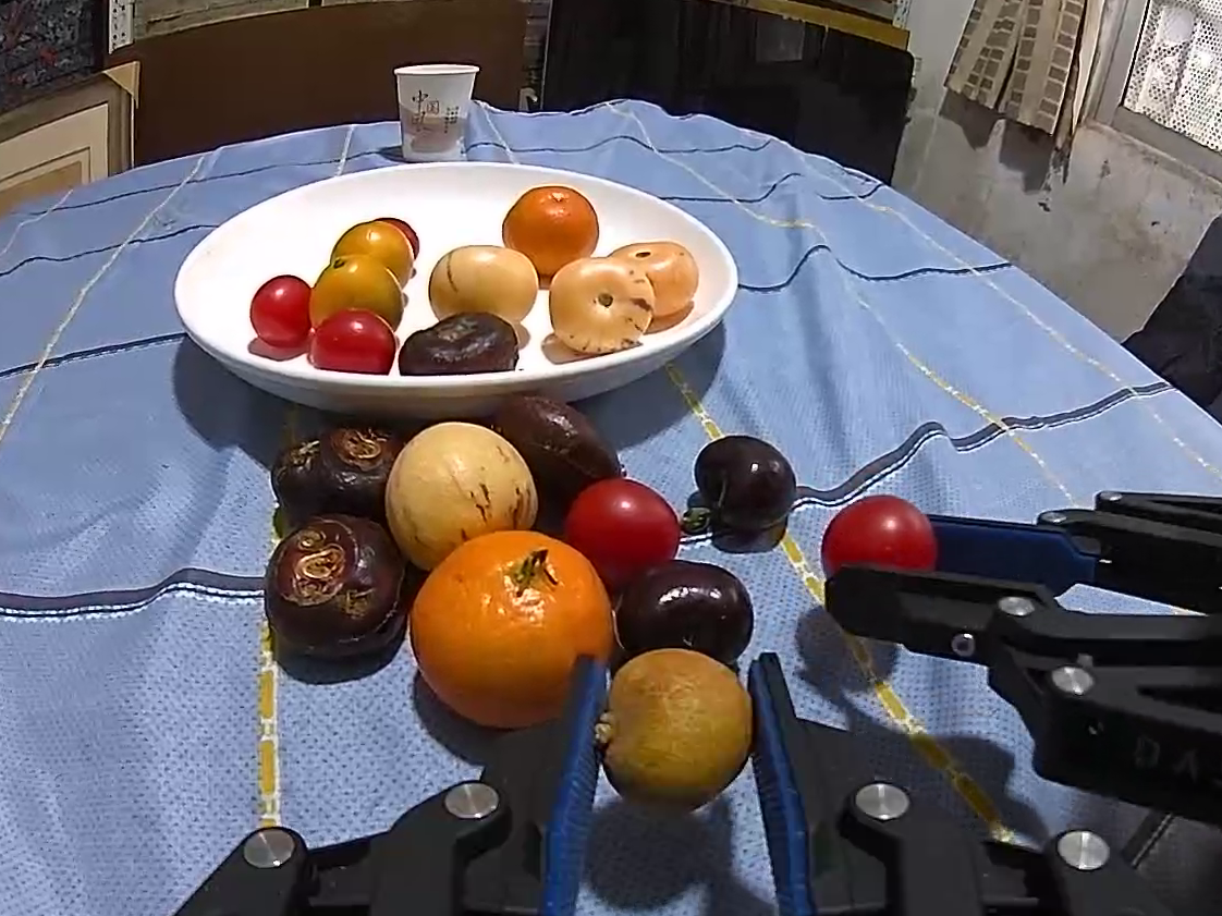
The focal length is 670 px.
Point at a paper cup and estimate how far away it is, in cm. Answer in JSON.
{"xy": [431, 90], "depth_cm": 44.2}
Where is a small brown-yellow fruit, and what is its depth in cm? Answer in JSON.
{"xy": [673, 729], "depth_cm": 10.3}
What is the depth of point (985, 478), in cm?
25.8
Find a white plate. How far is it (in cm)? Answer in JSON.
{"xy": [455, 203], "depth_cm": 35.3}
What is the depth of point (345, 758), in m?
0.134
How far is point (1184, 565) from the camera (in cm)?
13.5
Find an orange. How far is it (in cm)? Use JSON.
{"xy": [504, 617], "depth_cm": 12.9}
